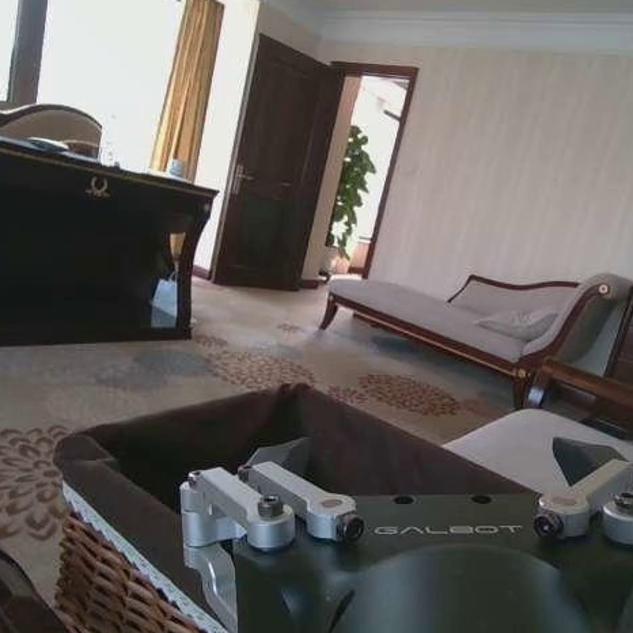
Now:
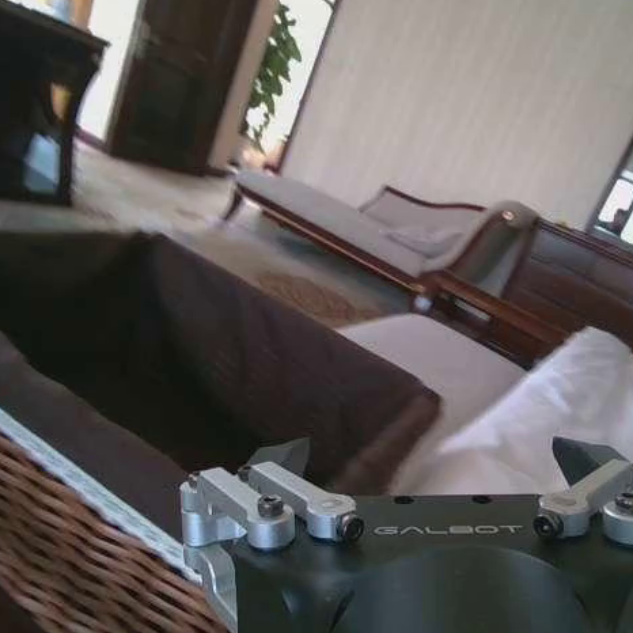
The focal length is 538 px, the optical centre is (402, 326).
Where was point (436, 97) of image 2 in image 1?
[509, 183]
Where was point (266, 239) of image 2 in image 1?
[362, 342]
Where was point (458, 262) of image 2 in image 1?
[556, 342]
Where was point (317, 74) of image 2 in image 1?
[391, 181]
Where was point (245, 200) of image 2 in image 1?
[338, 307]
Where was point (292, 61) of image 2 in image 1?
[368, 174]
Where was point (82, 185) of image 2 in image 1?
[196, 315]
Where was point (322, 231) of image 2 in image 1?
[415, 327]
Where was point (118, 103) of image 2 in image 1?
[221, 237]
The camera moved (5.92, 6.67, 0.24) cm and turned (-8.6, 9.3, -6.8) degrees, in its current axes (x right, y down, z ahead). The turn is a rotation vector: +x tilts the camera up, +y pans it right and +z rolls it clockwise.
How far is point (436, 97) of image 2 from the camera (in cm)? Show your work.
Match in image 1: (509, 183)
Lens distortion: small
Corrected for the turn = (509, 183) rotated by (8.6, -9.3, 6.8) degrees = (445, 106)
Parallax in x = 445 − 436 = 9 px, too small to triangulate
Depth ≈ 366.8 cm
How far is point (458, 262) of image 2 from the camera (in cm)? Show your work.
Match in image 1: (556, 342)
Lens distortion: small
Corrected for the turn = (556, 342) rotated by (8.6, -9.3, 6.8) degrees = (467, 274)
Parallax in y = 274 − 262 = 12 px
Pixels from centre = 274 − 326 = -52 px
Depth = (focal length × move down − pixels from centre × move ahead) ÷ parallax = (538 × 6.67 − (-52) × 0.24) ÷ 12 = (3588.46 − (-12.48)) ÷ 12 = 3600.94 ÷ 12 = 300.1 cm
